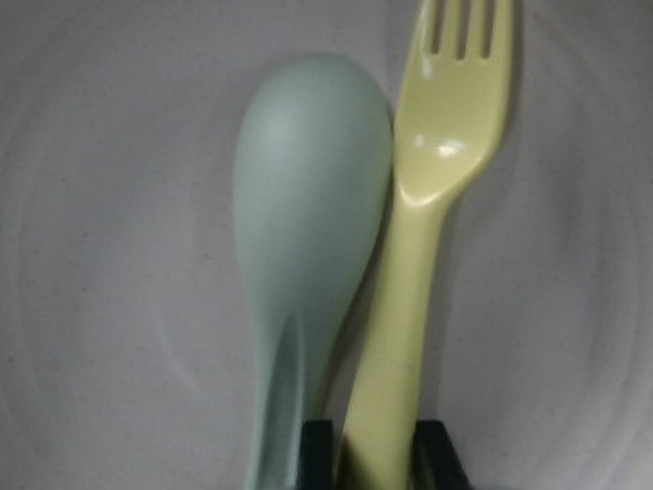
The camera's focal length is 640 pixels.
The depth of point [240, 145] is 149 millimeters.
Judging by eye, point [185, 255] is 157 millimeters from the camera.
The distance of point [652, 314] from point [645, 103] is about 47 millimeters.
In this image, the depth of point [522, 252] is roughly 151 millimeters.
From where the picture was taken, point [583, 241] is about 149 millimeters away.
Relative to the camera, point [652, 314] sits at a depth of 144 millimeters.
The distance from point [583, 241] to point [185, 255] is 96 millimeters.
